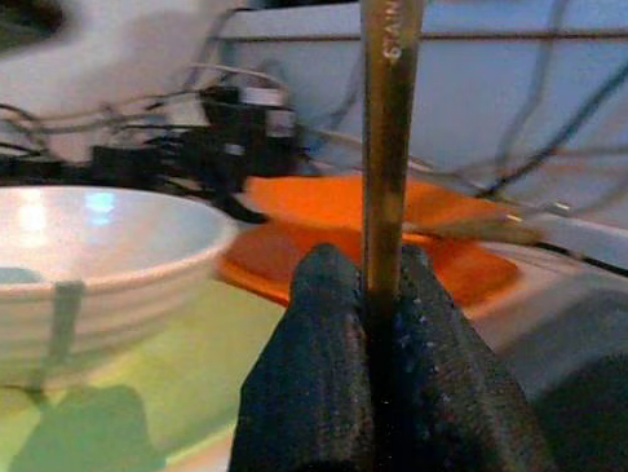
distance camera pixel column 498, row 268
Report lengths in meters. Round it.
0.37 meters
the depth at the steel utensil located at column 389, row 73? Report lengths in meters. Round it.
0.07 meters
For this image, determine the depth of pixel column 293, row 91. Report lengths in meters. Round it.
0.72 meters
